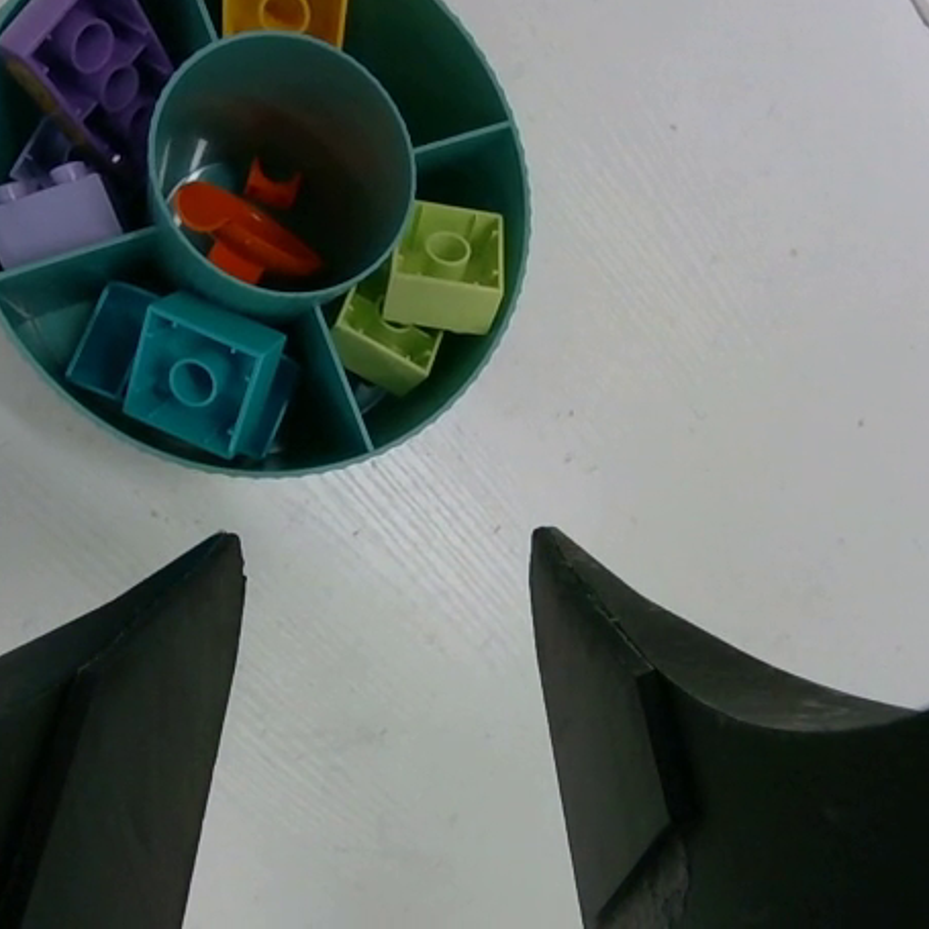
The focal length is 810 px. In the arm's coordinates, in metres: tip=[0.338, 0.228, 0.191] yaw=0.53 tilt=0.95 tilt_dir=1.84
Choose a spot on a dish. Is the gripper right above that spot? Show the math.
Dish: pixel (248, 462)
Going straight down, the gripper lands at: (251, 510)
Gap right in the image ≈ -0.015 m
Gap up in the image ≈ 0.017 m
Image right, in the arm's axes = (cos(yaw), sin(yaw)) = (cos(0.53), sin(0.53)) = (0.863, 0.506)
Image up, in the arm's axes = (-sin(yaw), cos(yaw)) = (-0.506, 0.863)
Move = gap right × image right + gap up × image up = -0.015 × (0.863, 0.506) + 0.017 × (-0.506, 0.863) = (-0.022, 0.007) m
New position = tip + move = (0.338, 0.228) + (-0.022, 0.007) = (0.316, 0.235) m
Length of the move = √((-0.022)² + 0.007²) = 0.023 m
Lined up (within 0.02 m)? 0.023 ≥ 0.02, so no
